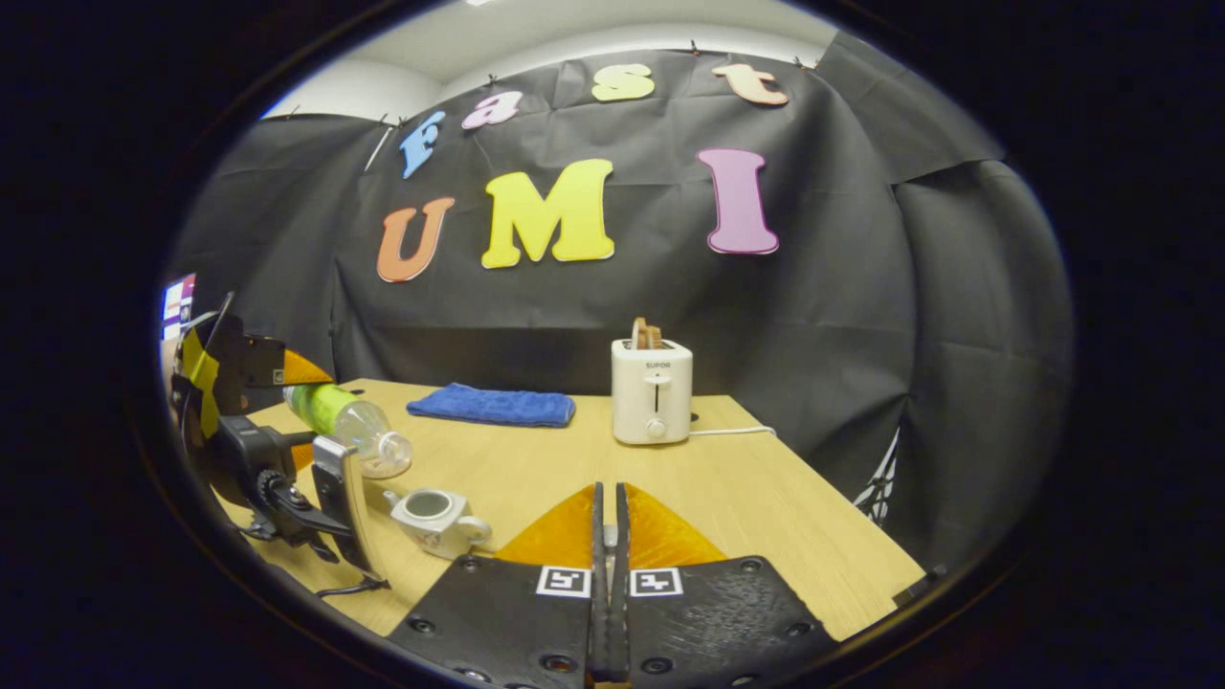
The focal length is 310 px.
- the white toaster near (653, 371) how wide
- 12.4 cm
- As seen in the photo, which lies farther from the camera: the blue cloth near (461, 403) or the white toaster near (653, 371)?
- The blue cloth
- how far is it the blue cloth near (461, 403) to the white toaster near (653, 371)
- 41.5 cm
